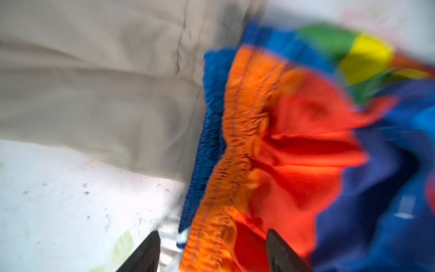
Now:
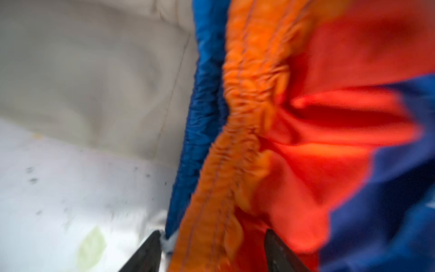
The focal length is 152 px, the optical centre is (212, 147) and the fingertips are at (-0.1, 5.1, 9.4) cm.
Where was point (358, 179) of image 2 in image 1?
[334, 191]
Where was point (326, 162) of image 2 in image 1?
[305, 177]
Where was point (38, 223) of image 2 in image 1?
[86, 225]
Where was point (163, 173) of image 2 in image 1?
[180, 189]
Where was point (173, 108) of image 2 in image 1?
[189, 140]
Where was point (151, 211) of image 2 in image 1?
[168, 217]
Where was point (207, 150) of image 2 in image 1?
[211, 170]
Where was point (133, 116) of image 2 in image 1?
[159, 146]
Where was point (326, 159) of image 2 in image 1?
[305, 175]
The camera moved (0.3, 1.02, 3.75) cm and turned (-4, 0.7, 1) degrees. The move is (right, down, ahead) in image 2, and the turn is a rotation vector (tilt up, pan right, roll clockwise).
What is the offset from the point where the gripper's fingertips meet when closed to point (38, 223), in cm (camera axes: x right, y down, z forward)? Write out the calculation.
Same point in image 1: (86, 225)
Lens distortion: small
Corrected for the turn = (86, 225) rotated by (4, -0.7, -1) degrees = (88, 215)
Parallax in x = 88 − 38 = 50 px
Pixels from centre = 88 − 212 = -124 px
Depth = (focal length × move right − pixels from centre × move ahead) ÷ parallax = (152 × 0.3 − (-124) × 3.75) ÷ 50 = (45.6 − (-465)) ÷ 50 = 510.6 ÷ 50 = 10.2 cm
Right of the camera ≈ -11.7 cm
Down from the camera ≈ 4.7 cm
From the fingertips = (right, down, depth) − fingertips = (-11.7, 4.7, 10.2) − (-0.1, 5.1, 9.4) = (-11.6, -0.4, 0.8) cm
Is that point where the fingertips would close? no
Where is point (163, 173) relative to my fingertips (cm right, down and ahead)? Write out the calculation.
Same point in image 1: (180, 189)
Lens distortion: small
Corrected for the turn = (180, 189) rotated by (4, -0.7, -1) degrees = (179, 178)
Parallax in x = 179 − 163 = 16 px
Pixels from centre = 179 − 212 = -33 px
Depth = (focal length × move right − pixels from centre × move ahead) ÷ parallax = (152 × 0.3 − (-33) × 3.75) ÷ 16 = (45.6 − (-123.75)) ÷ 16 = 169.35 ÷ 16 = 10.6 cm
Right of the camera ≈ -3.3 cm
Down from the camera ≈ 1.7 cm
From the fingertips = (right, down, depth) − fingertips = (-3.3, 1.7, 10.6) − (-0.1, 5.1, 9.4) = (-3.2, -3.4, 1.2) cm
Is that point where the fingertips would close? no
